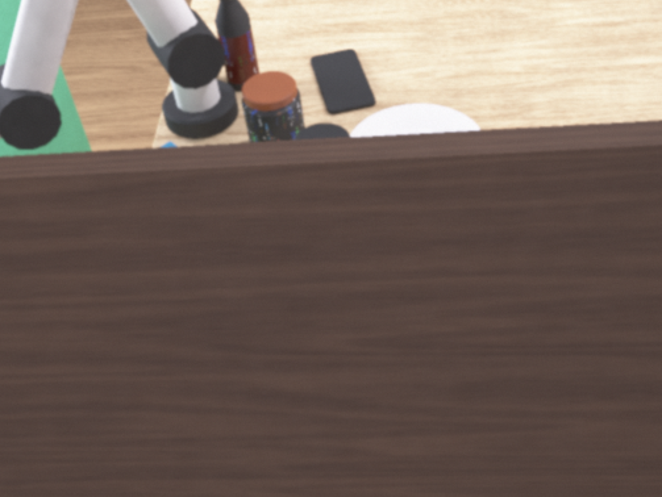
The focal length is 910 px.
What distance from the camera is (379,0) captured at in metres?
1.60

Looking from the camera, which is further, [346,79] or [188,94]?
[346,79]

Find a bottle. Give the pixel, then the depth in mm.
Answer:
[236,37], 1380 mm

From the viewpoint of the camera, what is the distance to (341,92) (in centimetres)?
141.0

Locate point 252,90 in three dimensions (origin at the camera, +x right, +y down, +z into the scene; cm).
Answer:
(-11.0, -22.0, 126.2)

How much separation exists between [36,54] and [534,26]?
2.585 ft

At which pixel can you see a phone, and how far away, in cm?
(342, 82), 142.9 cm

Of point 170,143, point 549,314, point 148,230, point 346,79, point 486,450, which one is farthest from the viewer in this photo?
point 346,79

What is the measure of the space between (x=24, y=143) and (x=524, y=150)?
949mm

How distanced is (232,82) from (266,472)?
85.6 centimetres

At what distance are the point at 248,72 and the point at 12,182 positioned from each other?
3.139ft

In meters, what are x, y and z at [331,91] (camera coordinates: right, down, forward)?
(0.000, -0.244, 1.415)

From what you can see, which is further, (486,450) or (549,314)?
(486,450)

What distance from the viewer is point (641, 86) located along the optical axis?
4.464 ft

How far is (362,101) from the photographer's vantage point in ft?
4.55

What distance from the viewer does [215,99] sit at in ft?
4.50

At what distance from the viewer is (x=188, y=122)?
53.32 inches

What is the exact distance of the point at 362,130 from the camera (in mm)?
1330

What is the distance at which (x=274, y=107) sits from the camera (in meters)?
1.24

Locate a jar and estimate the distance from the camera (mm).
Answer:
(271, 107), 1243 mm
